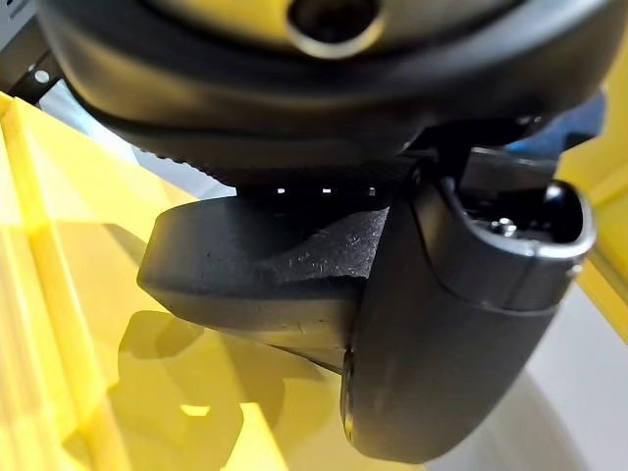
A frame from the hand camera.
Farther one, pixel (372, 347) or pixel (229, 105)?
Pixel (372, 347).
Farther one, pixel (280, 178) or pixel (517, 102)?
Pixel (280, 178).
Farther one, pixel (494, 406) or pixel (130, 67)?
Pixel (494, 406).
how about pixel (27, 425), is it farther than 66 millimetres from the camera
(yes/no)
Yes.
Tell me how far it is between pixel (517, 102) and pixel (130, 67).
Roughly 63 millimetres.
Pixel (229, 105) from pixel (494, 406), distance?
Roughly 88 millimetres.
